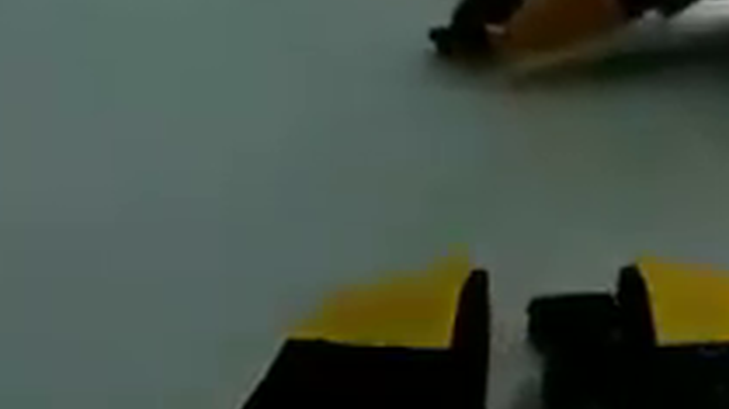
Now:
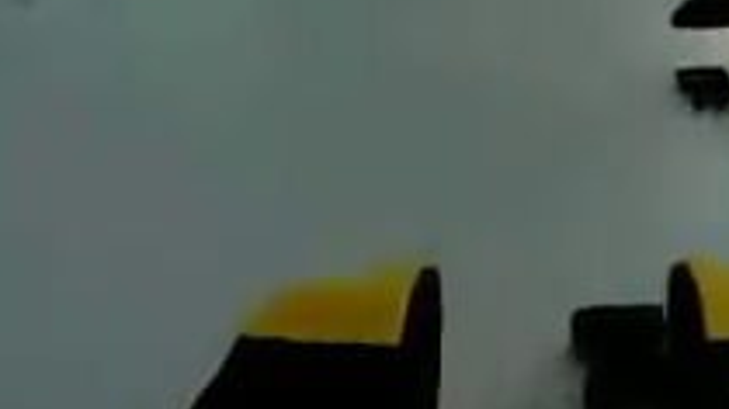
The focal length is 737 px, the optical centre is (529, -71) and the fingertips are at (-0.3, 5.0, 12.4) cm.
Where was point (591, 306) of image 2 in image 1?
[547, 296]
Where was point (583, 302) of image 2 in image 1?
[539, 292]
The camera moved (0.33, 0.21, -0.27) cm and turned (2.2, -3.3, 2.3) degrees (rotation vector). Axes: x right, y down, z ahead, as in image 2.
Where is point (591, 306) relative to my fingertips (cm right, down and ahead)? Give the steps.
Same point in image 1: (547, 296)
Lens distortion: too large to triangulate
Depth by eye ≈ 13.9 cm
Right of the camera ≈ 1.3 cm
Down from the camera ≈ 7.9 cm
Offset = (right, down, depth) - fingertips = (1.3, 7.9, 13.9) - (-0.3, 5.0, 12.4) = (1.6, 2.9, 1.5) cm
Would the fingertips close on that exact spot? no
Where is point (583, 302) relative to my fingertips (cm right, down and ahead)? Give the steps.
Same point in image 1: (539, 292)
Lens distortion: too large to triangulate
Depth by eye ≈ 15.3 cm
Right of the camera ≈ 1.2 cm
Down from the camera ≈ 8.5 cm
Offset = (right, down, depth) - fingertips = (1.2, 8.5, 15.3) - (-0.3, 5.0, 12.4) = (1.5, 3.5, 2.9) cm
Would the fingertips close on that exact spot? no
